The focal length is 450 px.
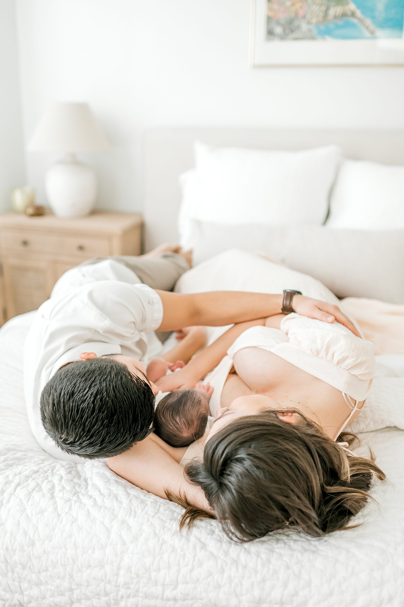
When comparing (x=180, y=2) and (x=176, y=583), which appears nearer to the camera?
(x=176, y=583)

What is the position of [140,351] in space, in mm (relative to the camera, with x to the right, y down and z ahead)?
(-174, 138, 1279)

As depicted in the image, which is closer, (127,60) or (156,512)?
(156,512)

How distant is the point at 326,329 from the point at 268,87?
69.6 inches

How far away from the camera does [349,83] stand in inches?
89.7

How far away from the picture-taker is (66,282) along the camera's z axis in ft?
4.79

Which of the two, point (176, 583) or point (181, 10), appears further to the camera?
point (181, 10)

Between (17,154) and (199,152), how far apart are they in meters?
1.28

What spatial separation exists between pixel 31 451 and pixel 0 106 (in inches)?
93.3

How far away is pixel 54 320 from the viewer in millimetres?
1094

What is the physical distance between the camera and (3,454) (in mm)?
953

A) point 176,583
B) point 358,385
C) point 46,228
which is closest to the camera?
point 176,583

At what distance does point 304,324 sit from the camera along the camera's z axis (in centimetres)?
120

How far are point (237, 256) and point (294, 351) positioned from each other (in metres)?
0.66

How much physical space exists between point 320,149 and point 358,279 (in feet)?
2.59

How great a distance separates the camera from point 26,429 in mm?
1093

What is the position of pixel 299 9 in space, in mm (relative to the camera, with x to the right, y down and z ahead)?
(475, -1438, 2201)

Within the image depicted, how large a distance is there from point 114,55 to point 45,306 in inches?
78.2

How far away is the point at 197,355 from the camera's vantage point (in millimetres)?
1359

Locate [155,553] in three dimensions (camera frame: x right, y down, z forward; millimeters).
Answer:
(-78, 419, 755)

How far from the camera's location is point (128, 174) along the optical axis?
2.77m

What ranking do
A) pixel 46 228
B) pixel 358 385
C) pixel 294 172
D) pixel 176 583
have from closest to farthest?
pixel 176 583 < pixel 358 385 < pixel 294 172 < pixel 46 228

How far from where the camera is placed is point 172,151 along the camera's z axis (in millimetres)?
2488
